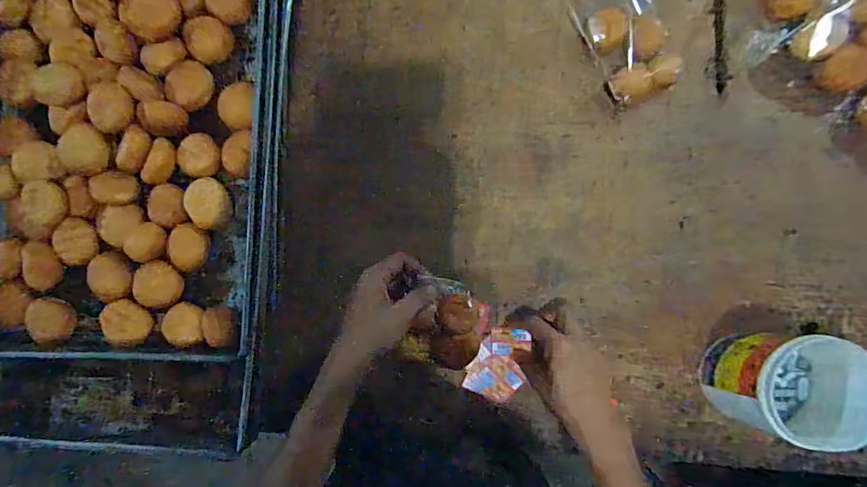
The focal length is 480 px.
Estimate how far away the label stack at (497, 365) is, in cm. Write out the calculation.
Edge pixels: (520, 329), (487, 400)
Physical span ≈ 10.0 cm
Apparent span = √((520 − 487)² + (400 − 329)²) = 78 px
Distance from the camera = focal length × physical span / apparent span = 480 × 10.0 / 78 = 61.5 cm
